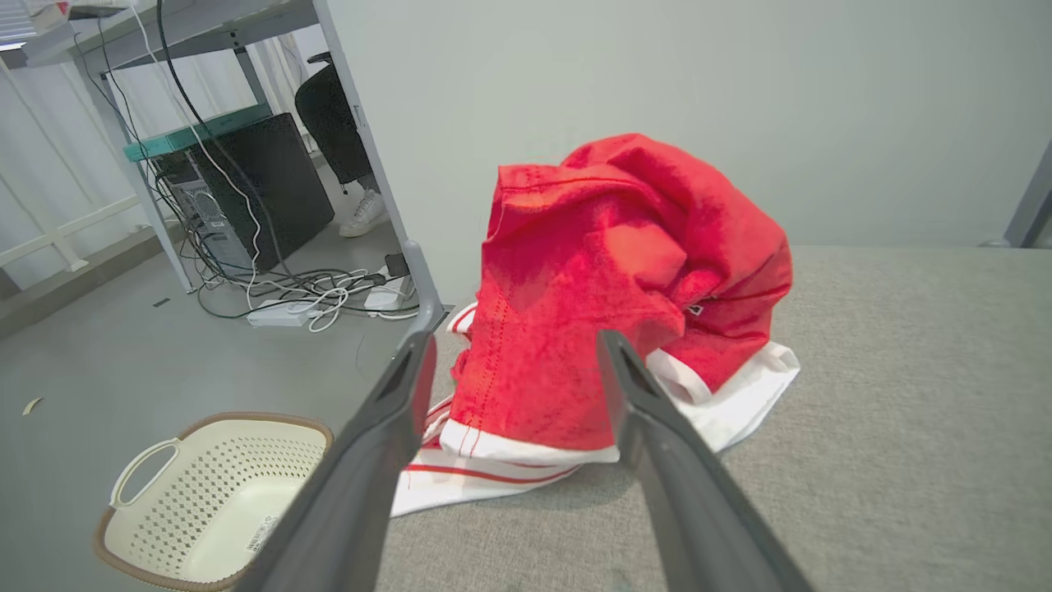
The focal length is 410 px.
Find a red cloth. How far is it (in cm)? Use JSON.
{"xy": [629, 241], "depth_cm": 15.8}
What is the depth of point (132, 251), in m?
1.75
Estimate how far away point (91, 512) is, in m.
0.71
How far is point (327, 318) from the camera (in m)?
1.12
